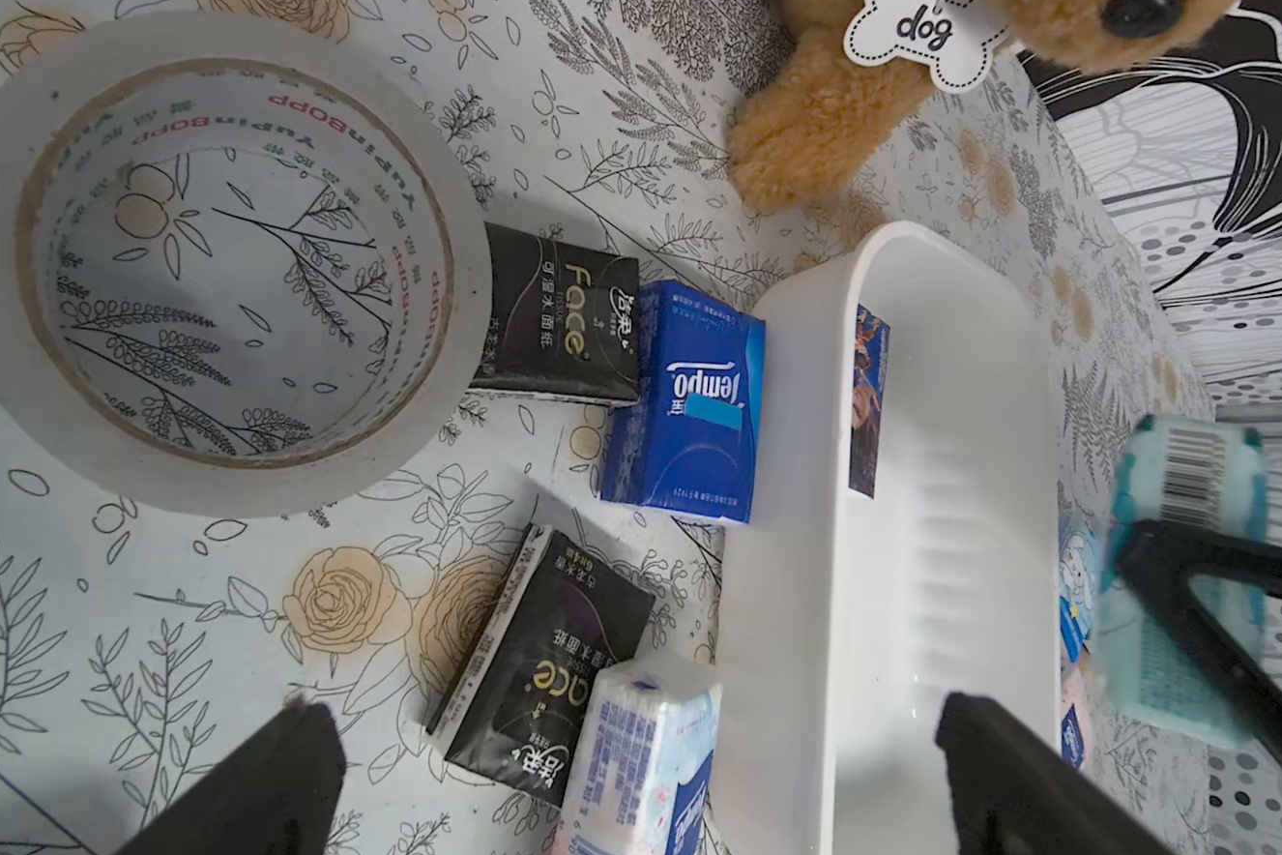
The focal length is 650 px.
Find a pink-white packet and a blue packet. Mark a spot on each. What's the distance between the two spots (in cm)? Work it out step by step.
Pink-white packet: pixel (639, 786), depth ~ 17.6 cm
Blue packet: pixel (689, 401), depth ~ 22.3 cm
Difference in the image plane ~ 9.6 cm
Depth difference = 22.3 - 17.6 = 4.7 cm
Distance = sqrt(difference in the image plane**2 + depth difference**2) = sqrt(9.6**2 + 4.7**2) = 10.7 cm
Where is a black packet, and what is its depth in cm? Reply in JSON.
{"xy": [539, 660], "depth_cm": 18.8}
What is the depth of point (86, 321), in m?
0.153
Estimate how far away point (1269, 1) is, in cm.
42.7
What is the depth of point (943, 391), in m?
0.333
